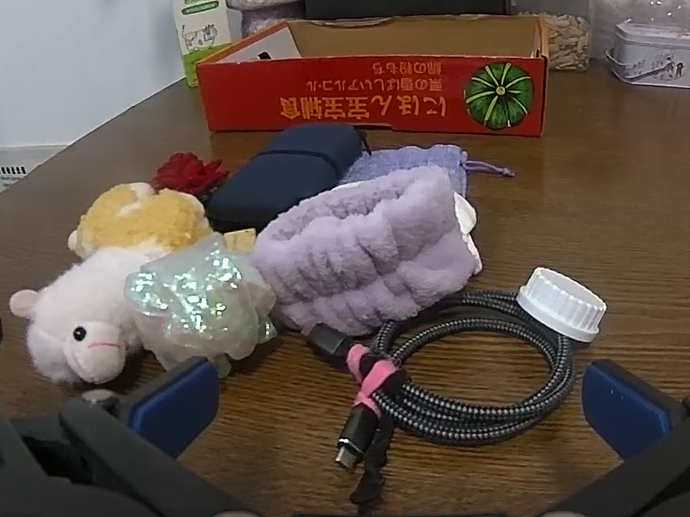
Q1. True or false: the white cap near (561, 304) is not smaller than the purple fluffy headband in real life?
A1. false

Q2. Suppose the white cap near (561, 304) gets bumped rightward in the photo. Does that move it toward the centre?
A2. no

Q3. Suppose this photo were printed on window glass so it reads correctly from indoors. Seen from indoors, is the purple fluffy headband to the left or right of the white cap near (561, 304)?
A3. left

